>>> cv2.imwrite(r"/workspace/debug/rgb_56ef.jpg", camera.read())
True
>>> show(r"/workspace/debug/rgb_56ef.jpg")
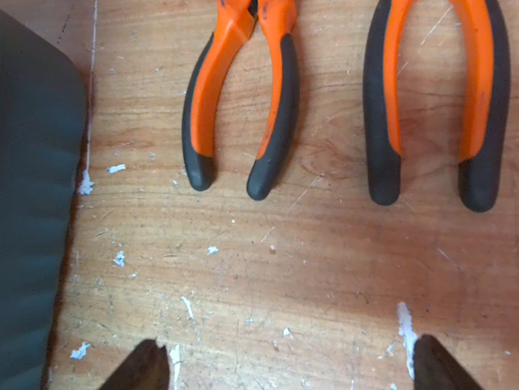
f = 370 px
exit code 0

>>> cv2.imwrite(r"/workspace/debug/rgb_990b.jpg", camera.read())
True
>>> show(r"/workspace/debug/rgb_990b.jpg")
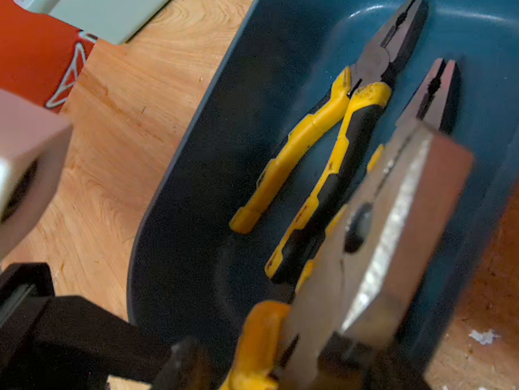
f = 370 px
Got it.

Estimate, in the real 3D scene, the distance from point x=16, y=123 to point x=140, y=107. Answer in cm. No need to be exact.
33 cm
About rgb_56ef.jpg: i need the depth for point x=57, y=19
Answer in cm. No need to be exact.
23 cm
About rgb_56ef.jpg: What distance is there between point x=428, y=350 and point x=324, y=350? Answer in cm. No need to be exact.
7 cm
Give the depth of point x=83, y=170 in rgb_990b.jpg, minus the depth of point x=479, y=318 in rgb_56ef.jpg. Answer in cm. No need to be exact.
32 cm
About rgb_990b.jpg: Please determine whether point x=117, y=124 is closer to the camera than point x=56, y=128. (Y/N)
N
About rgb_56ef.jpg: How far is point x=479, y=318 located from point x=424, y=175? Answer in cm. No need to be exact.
5 cm
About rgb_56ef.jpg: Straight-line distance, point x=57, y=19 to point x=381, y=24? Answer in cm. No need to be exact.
20 cm
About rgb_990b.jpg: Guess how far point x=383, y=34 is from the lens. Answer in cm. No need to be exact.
21 cm
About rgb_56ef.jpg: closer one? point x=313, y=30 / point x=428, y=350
point x=428, y=350
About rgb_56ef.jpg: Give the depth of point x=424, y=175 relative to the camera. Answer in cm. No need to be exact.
15 cm
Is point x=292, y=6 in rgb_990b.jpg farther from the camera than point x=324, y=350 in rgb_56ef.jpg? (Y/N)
Y
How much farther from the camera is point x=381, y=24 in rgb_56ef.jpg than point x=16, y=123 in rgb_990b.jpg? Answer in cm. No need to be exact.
5 cm
